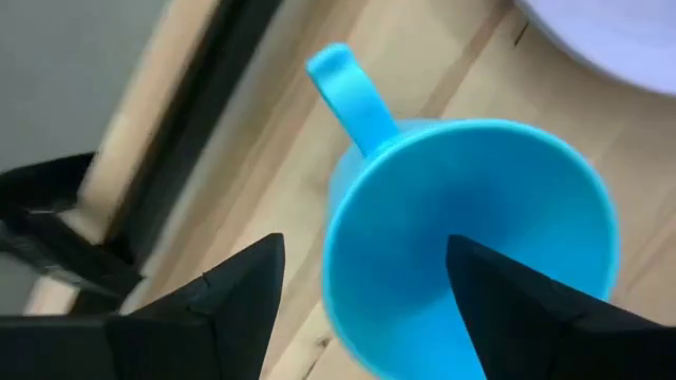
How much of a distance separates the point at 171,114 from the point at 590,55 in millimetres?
196

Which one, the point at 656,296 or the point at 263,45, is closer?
the point at 263,45

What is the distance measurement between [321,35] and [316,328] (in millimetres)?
158

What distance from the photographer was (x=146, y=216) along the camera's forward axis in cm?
17.1

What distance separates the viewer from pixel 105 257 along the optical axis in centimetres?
15.1

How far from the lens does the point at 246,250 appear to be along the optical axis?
0.304ft

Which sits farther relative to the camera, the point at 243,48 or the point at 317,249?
the point at 317,249

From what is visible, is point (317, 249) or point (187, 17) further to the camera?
point (317, 249)

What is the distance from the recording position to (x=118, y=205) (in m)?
0.163

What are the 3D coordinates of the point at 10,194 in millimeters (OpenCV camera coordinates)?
(-144, 1, 147)

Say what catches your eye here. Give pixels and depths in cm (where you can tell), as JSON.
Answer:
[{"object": "lavender plate", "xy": [613, 42], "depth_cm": 15.9}, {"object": "blue mug", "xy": [465, 232]}]

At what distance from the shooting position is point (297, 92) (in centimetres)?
16.8

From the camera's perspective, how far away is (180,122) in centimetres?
16.0

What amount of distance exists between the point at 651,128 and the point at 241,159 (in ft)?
0.702

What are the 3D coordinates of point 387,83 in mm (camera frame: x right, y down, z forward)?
(23, -54, 168)

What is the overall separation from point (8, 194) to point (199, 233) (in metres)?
0.080

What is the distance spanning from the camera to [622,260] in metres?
0.194

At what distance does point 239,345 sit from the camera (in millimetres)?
71
